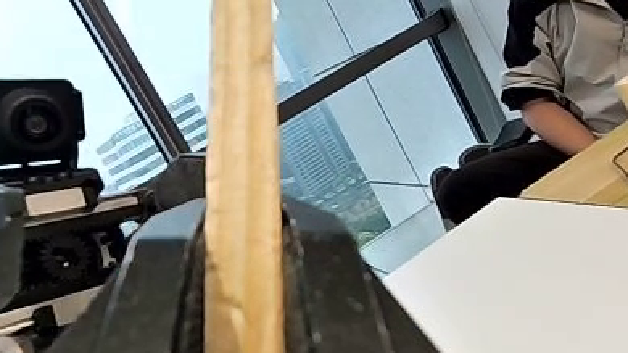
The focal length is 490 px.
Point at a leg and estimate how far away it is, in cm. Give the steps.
Position in the image: (242, 87)
Edges: (207, 199), (281, 197)
Span in pixels = √((281 − 207)² + (199 − 197)²) = 74 px
True span ≈ 1.2 cm
Distance from the camera = focal length × true span ÷ span in pixels = 490 × 1.2 ÷ 74 = 7.9 cm
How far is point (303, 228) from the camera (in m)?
0.076
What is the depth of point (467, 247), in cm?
61.9
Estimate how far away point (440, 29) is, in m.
1.759
